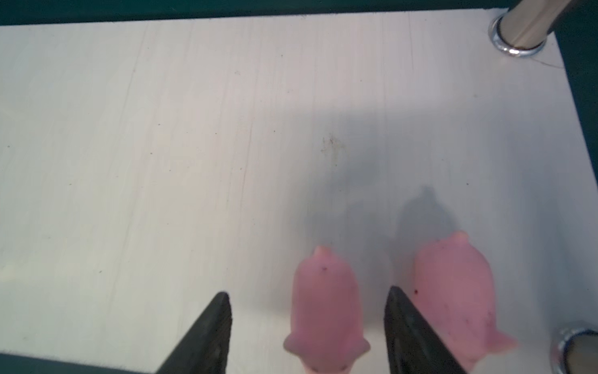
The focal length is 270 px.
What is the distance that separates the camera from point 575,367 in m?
0.12

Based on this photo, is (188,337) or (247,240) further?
(247,240)

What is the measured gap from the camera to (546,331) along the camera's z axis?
0.400 feet

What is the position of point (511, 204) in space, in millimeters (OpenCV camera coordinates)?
(103, 7, 131)

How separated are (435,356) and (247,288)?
91 mm

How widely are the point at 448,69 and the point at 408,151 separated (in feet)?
0.17

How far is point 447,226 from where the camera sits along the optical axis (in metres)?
0.13

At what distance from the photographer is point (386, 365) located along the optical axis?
0.13m

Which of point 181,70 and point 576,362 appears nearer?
point 576,362

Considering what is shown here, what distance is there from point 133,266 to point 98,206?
0.04 meters

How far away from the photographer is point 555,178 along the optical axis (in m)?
0.13

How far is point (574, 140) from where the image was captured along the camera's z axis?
0.13 metres

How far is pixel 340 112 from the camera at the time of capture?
5.94 inches

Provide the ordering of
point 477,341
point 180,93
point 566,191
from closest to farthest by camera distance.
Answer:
point 477,341
point 566,191
point 180,93

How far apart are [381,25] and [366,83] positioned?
0.04 m

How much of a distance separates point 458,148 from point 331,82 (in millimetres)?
77

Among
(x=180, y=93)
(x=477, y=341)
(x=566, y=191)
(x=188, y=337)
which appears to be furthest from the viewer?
(x=180, y=93)

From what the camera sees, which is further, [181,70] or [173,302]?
[181,70]

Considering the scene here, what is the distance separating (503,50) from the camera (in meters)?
0.15

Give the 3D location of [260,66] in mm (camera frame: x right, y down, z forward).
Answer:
(-24, -72, 163)

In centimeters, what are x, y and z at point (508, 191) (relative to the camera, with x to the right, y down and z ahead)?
(10.3, 0.1, 13.3)

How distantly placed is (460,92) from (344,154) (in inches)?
2.86

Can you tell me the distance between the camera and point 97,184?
0.528 feet
